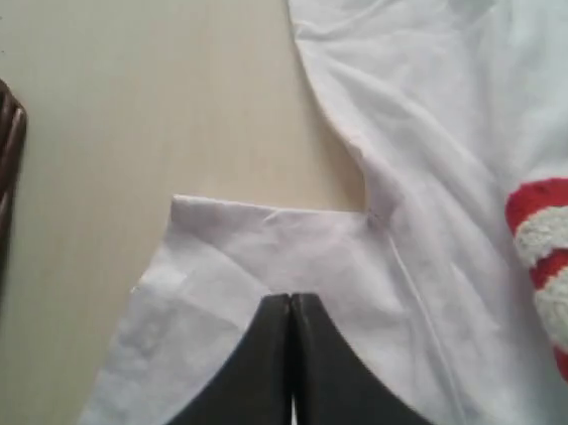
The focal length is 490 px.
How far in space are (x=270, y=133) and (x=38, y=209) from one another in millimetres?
122

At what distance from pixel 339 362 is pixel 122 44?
0.781 ft

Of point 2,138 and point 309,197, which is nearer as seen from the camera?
point 309,197

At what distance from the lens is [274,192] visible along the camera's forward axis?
0.219 m

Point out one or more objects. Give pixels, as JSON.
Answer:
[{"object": "letters", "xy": [563, 283]}]

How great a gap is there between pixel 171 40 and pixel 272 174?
10.0cm

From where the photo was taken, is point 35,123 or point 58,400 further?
point 35,123

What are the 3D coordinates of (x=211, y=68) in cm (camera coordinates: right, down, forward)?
(-3.7, -7.3, 25.1)

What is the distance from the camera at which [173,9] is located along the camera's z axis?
270 mm

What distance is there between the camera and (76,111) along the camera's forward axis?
0.859ft

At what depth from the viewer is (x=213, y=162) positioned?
232 mm

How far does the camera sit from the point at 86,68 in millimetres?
269

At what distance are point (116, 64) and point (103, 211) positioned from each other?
83 mm

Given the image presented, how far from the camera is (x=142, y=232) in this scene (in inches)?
9.03

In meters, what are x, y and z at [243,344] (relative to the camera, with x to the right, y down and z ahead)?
(-0.007, 0.024, 0.092)

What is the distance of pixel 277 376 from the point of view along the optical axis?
8.2cm

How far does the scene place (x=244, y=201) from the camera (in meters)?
0.221

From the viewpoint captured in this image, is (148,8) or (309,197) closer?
(309,197)
